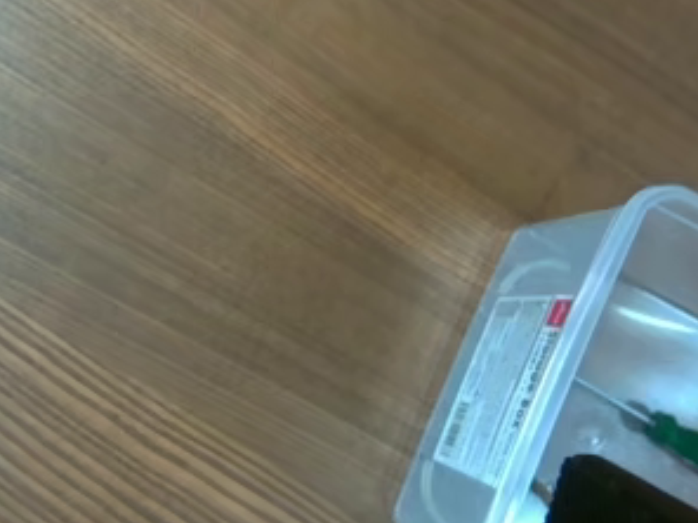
The estimated depth of pixel column 173, row 250 from the camera is 345 millimetres.
The vector from pixel column 90, row 472 to pixel column 350, row 166 has a length of 187 millimetres.
Measured from the camera, pixel column 97, row 328 is 333 millimetres away.
